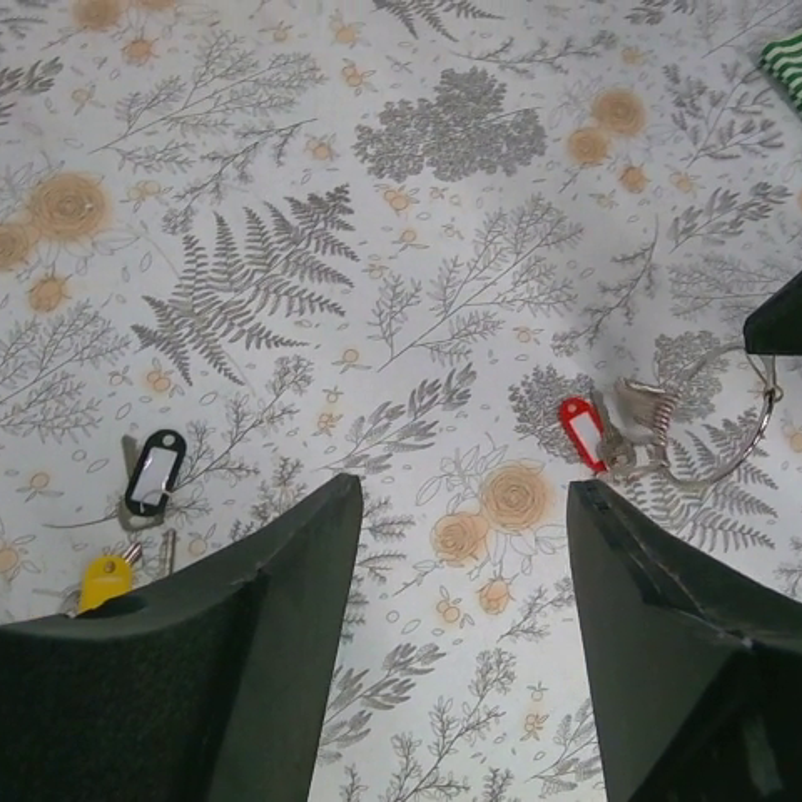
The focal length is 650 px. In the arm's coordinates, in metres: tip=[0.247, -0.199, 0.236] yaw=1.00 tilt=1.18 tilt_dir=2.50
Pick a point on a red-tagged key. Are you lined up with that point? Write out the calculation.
Red-tagged key: at (578, 416)
Where the gripper would land if lowered straight down: (392, 559)
Error right in the picture ≈ 0.109 m
Error up in the picture ≈ 0.086 m
Picture right, in the arm's axes = (cos(yaw), sin(yaw)) = (cos(1.00), sin(1.00)) = (0.540, 0.841)
Picture up, in the arm's axes = (-sin(yaw), cos(yaw)) = (-0.841, 0.540)
Move = error right × picture right + error up × picture up = 0.109 × (0.540, 0.841) + 0.086 × (-0.841, 0.540) = (-0.013, 0.138) m
Target = tip + move = (0.247, -0.199) + (-0.013, 0.138) = (0.234, -0.061) m
Length of the move = √((-0.013)² + 0.138²) = 0.139 m
Lined up (within 0.02 m)? 0.139 ≥ 0.02, so no
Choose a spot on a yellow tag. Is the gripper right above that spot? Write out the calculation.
Yellow tag: at (107, 577)
Where the gripper would land if lowered straight down: (392, 559)
Error right in the picture ≈ -0.144 m
Error up in the picture ≈ -0.012 m
Picture right, in the arm's axes = (cos(yaw), sin(yaw)) = (cos(1.00), sin(1.00)) = (0.540, 0.841)
Picture up, in the arm's axes = (-sin(yaw), cos(yaw)) = (-0.841, 0.540)
Move = error right × picture right + error up × picture up = -0.144 × (0.540, 0.841) + (-0.012) × (-0.841, 0.540) = (-0.068, -0.128) m
Target = tip + move = (0.247, -0.199) + (-0.068, -0.128) = (0.179, -0.327) m
Length of the move = √((-0.068)² + (-0.128)²) = 0.145 m
Lined up (within 0.02 m)? 0.145 ≥ 0.02, so no
